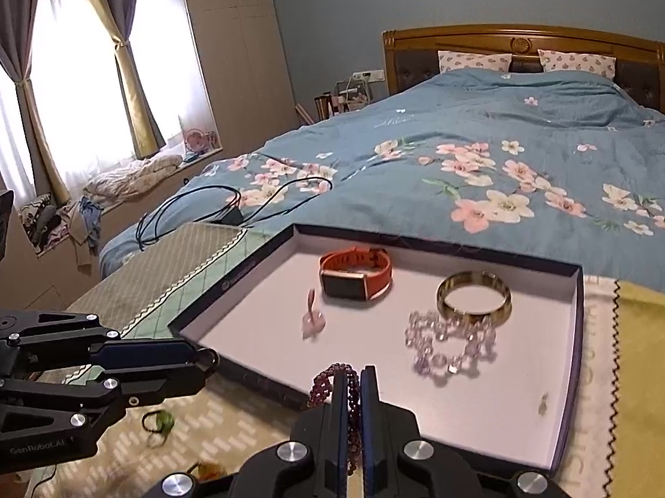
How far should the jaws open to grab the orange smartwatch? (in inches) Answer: 2.4
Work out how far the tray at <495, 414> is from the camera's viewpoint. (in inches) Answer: 8.0
